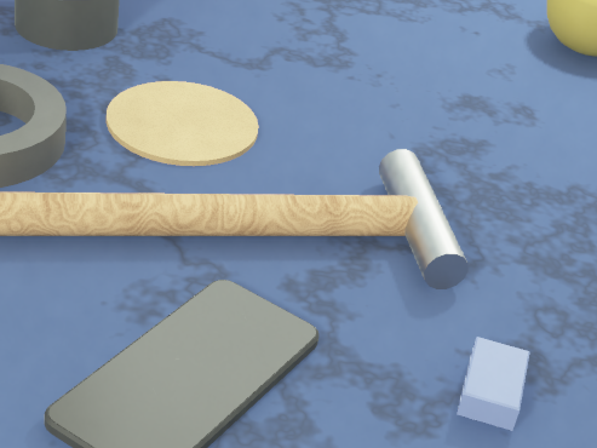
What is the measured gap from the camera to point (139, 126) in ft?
2.572

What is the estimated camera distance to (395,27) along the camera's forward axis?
971mm

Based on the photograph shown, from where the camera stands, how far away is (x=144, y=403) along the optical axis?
0.572 meters

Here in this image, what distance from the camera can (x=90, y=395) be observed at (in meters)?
0.571

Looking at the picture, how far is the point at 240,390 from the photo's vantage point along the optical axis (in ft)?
1.932

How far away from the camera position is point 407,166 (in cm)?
74.8

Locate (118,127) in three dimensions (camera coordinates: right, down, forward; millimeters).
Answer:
(-119, -63, 779)

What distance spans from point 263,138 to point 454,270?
0.183 m

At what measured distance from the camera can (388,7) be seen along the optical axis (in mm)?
1000

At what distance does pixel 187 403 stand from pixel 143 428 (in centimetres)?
2.7

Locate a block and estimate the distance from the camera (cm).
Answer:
[494, 384], 60.7 cm

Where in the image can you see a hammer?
(217,216)

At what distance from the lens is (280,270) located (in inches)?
27.01

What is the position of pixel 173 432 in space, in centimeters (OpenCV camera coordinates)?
(-5.9, 9.9, 55.9)

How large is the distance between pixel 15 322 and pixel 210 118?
0.241 meters
